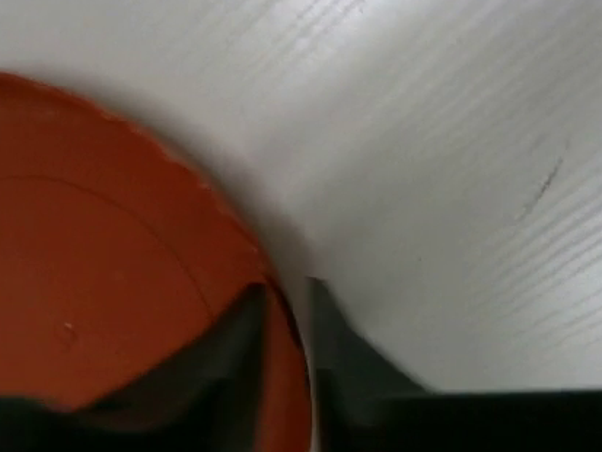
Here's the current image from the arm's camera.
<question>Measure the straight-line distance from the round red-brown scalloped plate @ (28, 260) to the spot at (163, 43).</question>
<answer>Close to 0.075 metres.</answer>
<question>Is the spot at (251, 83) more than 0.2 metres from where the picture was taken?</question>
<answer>nope</answer>
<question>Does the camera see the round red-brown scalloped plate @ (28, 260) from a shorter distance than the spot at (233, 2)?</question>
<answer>nope</answer>
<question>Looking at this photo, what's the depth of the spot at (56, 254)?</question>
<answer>That's 0.164 metres.</answer>
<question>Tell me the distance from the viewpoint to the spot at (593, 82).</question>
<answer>I'd estimate 0.128 metres.</answer>
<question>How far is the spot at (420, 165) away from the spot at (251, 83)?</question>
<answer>~0.047 metres</answer>
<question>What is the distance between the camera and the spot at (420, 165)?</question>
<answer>Estimated at 0.144 metres.</answer>
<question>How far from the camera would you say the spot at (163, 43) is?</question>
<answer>0.147 metres or so.</answer>
